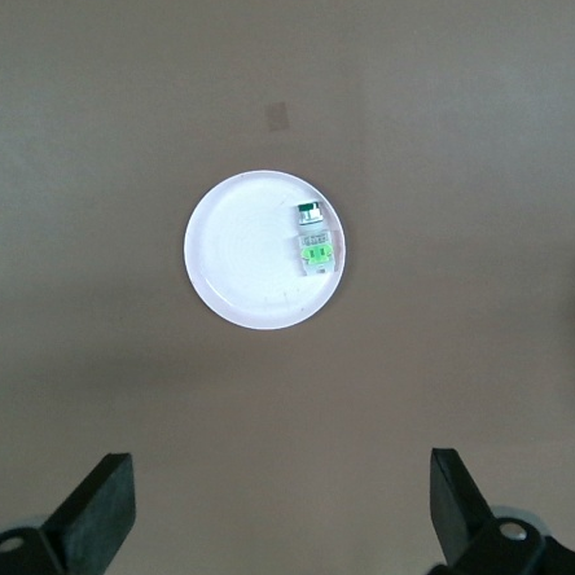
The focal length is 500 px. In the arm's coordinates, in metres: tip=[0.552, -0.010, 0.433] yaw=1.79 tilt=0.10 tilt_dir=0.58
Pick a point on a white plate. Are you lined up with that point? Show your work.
White plate: at (242, 259)
Where the gripper would land: (295, 256)
Gap right in the image ≈ -0.062 m
Gap up in the image ≈ -0.002 m
Image right, in the arm's axes = (cos(yaw), sin(yaw)) = (cos(1.79), sin(1.79)) = (-0.217, 0.976)
Image up, in the arm's axes = (-sin(yaw), cos(yaw)) = (-0.976, -0.217)
Move = gap right * image right + gap up * image up = -0.062 * (-0.217, 0.976) + (-0.002) * (-0.976, -0.217) = (0.015, -0.060) m
New position = tip + move = (0.552, -0.010) + (0.015, -0.060) = (0.567, -0.070) m
Length of the move = sqrt(0.015^2 + (-0.060)^2) = 0.062 m
Lined up (within 0.02 m)? 0.062 >= 0.02, so no
